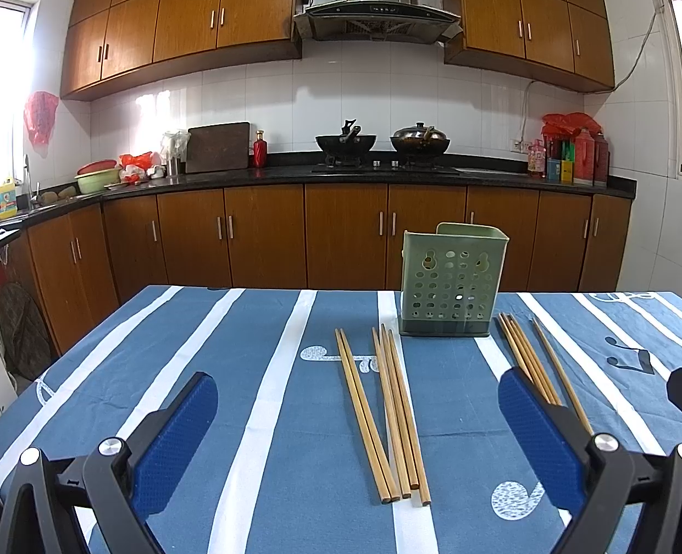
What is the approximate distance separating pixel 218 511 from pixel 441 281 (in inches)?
13.91

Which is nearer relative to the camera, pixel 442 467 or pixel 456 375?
pixel 442 467

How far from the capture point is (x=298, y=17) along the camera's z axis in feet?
4.352

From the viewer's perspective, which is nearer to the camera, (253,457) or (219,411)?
(253,457)

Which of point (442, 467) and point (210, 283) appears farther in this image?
point (210, 283)

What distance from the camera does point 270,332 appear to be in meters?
0.455

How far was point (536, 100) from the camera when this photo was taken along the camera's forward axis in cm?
178.9

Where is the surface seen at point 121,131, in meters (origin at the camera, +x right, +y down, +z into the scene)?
(-1.566, -1.018, 1.860)

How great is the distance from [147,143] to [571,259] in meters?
2.752

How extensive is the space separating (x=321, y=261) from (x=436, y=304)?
1195 millimetres

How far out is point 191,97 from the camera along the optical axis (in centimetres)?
181.0

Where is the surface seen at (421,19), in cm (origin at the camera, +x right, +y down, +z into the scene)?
(38.6, -130.1, 131.2)

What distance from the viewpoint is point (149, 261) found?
1593 millimetres

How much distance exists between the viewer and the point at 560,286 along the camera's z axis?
1.647m

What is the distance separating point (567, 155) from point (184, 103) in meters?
2.506

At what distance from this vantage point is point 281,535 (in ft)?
0.605

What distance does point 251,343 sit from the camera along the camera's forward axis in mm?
430

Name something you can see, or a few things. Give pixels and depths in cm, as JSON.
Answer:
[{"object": "black counter", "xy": [359, 177], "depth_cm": 145.9}, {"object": "pale green perforated utensil holder", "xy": [452, 278], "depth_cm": 41.1}]
